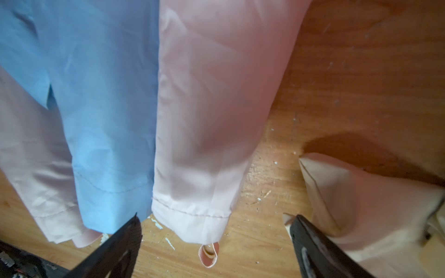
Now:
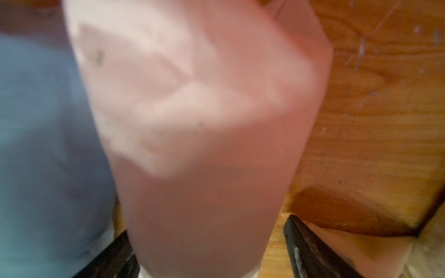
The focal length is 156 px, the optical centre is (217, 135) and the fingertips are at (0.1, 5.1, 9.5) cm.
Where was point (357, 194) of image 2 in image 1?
[372, 133]
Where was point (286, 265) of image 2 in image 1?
[300, 210]
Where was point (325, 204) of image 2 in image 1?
[338, 144]
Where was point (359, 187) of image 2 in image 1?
[373, 125]
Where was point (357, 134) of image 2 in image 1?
[366, 67]
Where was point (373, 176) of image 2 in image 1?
[388, 112]
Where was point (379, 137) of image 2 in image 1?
[390, 68]
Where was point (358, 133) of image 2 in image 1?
[367, 66]
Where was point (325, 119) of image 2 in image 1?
[331, 53]
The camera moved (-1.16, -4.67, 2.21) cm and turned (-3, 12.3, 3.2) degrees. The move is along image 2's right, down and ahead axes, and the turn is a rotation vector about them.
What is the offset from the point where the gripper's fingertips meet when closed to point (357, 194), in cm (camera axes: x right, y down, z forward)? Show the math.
In image 1: (372, 133)
Lens distortion: small
Without the rotation = (372, 133) rotated by (3, -12.3, -3.2) degrees = (316, 119)
Shift in y = 119 - 194 = -75 px
Pixels from centre = 119 - 135 = -16 px
Depth = (focal length * move down - pixels from centre * move ahead) / shift = (156 * (-4.67) - (-16) * 2.21) / (-75) = (-728.52 - (-35.36)) / (-75) = -693.16 / (-75) = 9.2 cm
Right of the camera: about 8.3 cm
Down from the camera: about 3.3 cm
From the fingertips = (right, down, depth) - fingertips = (8.3, 3.3, 9.2) - (0.1, 5.1, 9.5) = (8.2, -1.8, -0.3) cm
Is that point where the fingertips would close? no
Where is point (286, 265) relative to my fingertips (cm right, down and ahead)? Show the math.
In image 1: (300, 210)
Lens distortion: small
Without the rotation = (300, 210) rotated by (3, -12.3, -3.2) degrees = (263, 191)
Shift in y = 191 - 265 = -74 px
Pixels from centre = 191 - 135 = 56 px
Depth = (focal length * move down - pixels from centre * move ahead) / shift = (156 * (-4.67) - 56 * 2.21) / (-74) = (-728.52 - 123.76) / (-74) = -852.28 / (-74) = 11.5 cm
Right of the camera: about 5.1 cm
Down from the camera: about 9.0 cm
From the fingertips = (right, down, depth) - fingertips = (5.1, 9.0, 11.5) - (0.1, 5.1, 9.5) = (5.0, 3.9, 2.0) cm
Is that point where the fingertips would close? no
